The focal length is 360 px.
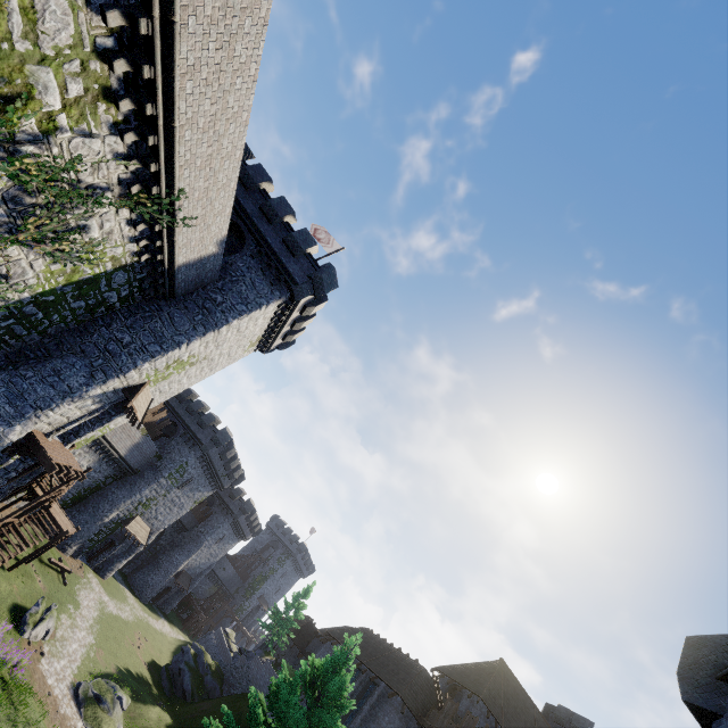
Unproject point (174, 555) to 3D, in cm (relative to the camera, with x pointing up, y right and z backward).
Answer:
(-2623, -2592, -4981)

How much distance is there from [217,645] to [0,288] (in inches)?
2031

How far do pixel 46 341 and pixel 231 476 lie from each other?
33159mm

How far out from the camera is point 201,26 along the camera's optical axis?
8.53m

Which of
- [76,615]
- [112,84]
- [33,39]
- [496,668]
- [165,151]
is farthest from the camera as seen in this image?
[496,668]

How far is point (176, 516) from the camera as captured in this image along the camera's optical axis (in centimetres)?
4347

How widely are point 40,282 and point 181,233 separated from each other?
514cm

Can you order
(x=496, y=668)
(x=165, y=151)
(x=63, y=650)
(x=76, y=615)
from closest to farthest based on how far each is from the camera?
(x=165, y=151) < (x=63, y=650) < (x=76, y=615) < (x=496, y=668)

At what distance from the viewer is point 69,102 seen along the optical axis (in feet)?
28.5

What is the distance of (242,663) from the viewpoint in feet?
126

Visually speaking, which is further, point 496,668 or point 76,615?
point 496,668

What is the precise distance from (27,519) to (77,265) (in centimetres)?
1848

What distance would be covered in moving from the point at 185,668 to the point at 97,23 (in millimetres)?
47227

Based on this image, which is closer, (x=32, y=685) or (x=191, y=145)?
(x=191, y=145)

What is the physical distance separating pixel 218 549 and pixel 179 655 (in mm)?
19832

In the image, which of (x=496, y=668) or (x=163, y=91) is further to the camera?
(x=496, y=668)

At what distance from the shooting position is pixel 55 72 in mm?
7996

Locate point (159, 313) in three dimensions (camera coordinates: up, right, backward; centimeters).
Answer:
(259, -1046, -1866)

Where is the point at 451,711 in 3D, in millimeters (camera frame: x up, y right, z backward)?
(-25806, 6462, -27031)

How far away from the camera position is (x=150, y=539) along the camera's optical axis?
41.7 m

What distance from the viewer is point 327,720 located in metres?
13.7

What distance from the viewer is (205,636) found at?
5078cm

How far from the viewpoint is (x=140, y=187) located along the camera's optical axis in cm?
1199
